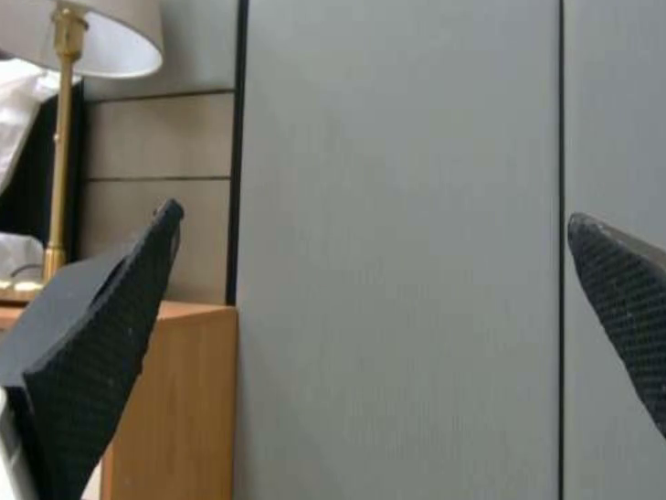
Prompt: checking depth order, pixel (645, 83) or pixel (238, 386) nearer the camera?
Response: Pixel (645, 83).

Prompt: checking depth order, pixel (550, 397) or pixel (354, 119) nearer the camera?
Response: Pixel (550, 397).

Prompt: checking depth order, pixel (197, 292) or pixel (623, 93) nearer the camera?
Response: Pixel (623, 93).

Prompt: Find the depth of pixel (517, 287). Give it in millimeters. Roughly is fine.
Response: 695 mm.

Prompt: Compute the norm of the vector from pixel (238, 386) to pixel (197, 292). Give it in millimeters. Roughly is fine.
Response: 159 mm.

Prompt: What is the Euclidean distance between pixel (550, 397) and pixel (517, 287) in millimeters? Roughly is fine.
Response: 133 mm.

